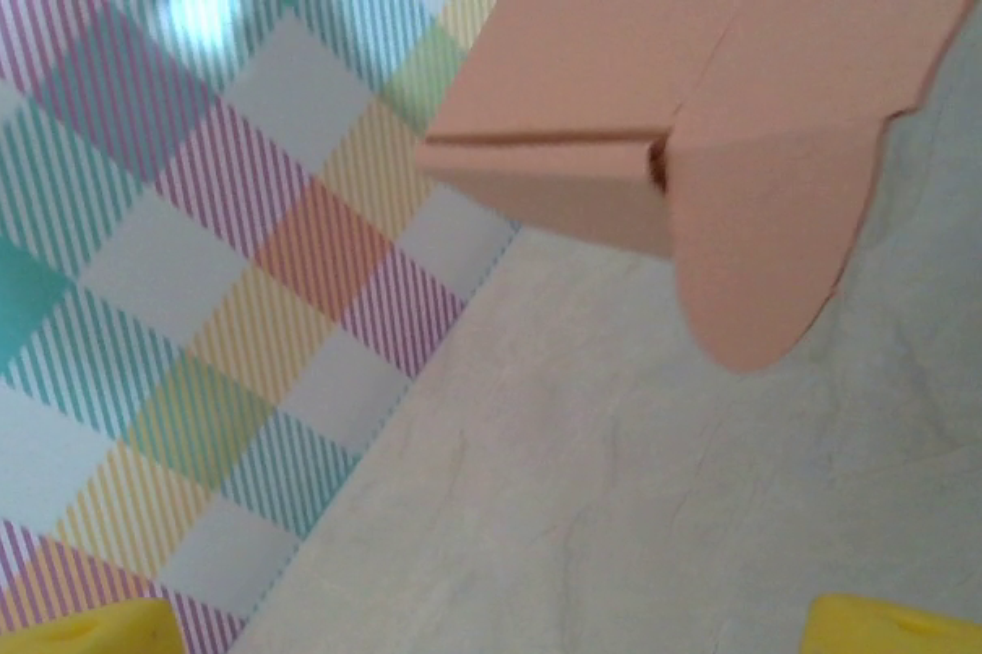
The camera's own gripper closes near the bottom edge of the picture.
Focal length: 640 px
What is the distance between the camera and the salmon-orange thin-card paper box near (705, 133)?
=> 8.7 centimetres
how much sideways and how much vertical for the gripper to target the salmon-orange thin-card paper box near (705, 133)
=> Right 3.0 centimetres, up 6.6 centimetres
